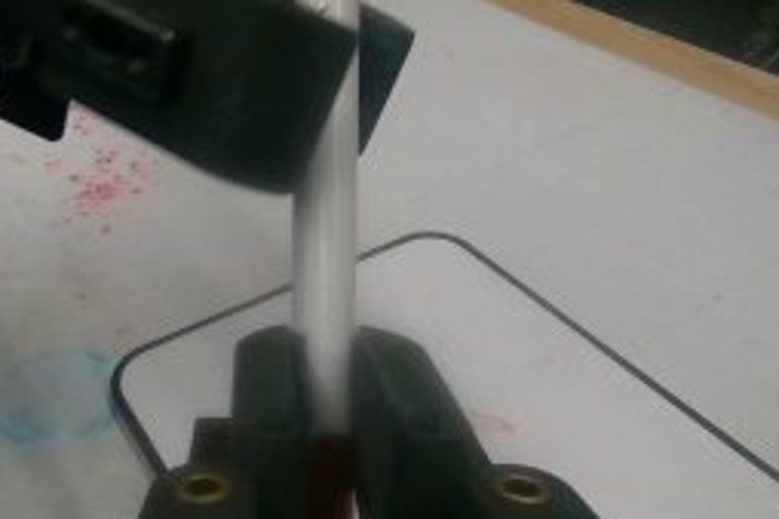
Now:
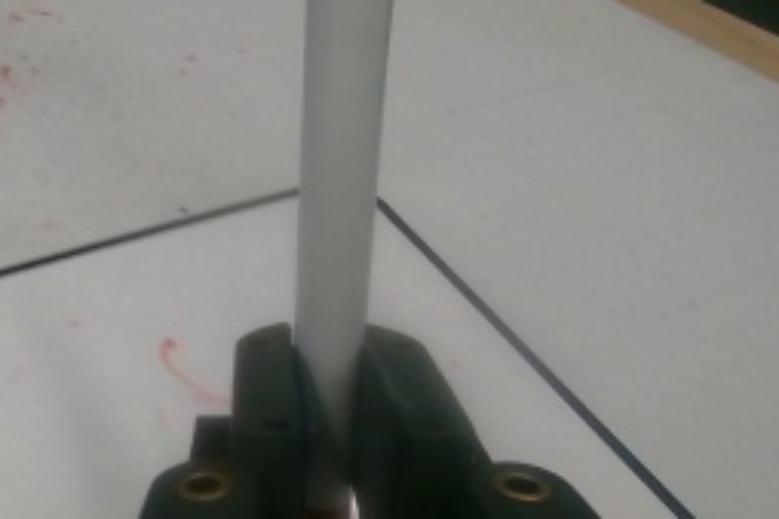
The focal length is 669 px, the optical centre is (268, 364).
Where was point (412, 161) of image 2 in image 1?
[478, 207]
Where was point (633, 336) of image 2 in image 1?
[678, 327]
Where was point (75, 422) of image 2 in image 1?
hidden
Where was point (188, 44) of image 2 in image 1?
hidden
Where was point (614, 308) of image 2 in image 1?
[660, 307]
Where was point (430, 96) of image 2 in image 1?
[479, 152]
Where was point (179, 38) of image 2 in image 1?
hidden
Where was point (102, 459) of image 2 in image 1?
hidden
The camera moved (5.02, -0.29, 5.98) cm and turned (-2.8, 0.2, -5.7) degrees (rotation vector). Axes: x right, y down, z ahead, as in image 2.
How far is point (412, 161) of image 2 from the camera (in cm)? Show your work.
In image 1: (478, 207)
Lens distortion: small
Without the rotation = (478, 207) rotated by (2.8, -0.2, 5.7) degrees = (494, 194)
Disparity in x = 494 - 412 = 82 px
Pixels from centre = 494 - 268 = 226 px
Depth = (focal length * move right - pixels from centre * move ahead) / disparity = (669 * 5.02 - 226 * 5.98) / 82 = (3358.38 - 1351.48) / 82 = 2006.9 / 82 = 24.5 cm
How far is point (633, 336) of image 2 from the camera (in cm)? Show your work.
In image 1: (678, 327)
Lens distortion: small
Without the rotation = (678, 327) rotated by (2.8, -0.2, 5.7) degrees = (679, 335)
Disparity in x = 679 - 633 = 46 px
Pixels from centre = 679 - 268 = 411 px
Depth = (focal length * move right - pixels from centre * move ahead) / disparity = (669 * 5.02 - 411 * 5.98) / 46 = (3358.38 - 2457.78) / 46 = 900.6 / 46 = 19.6 cm
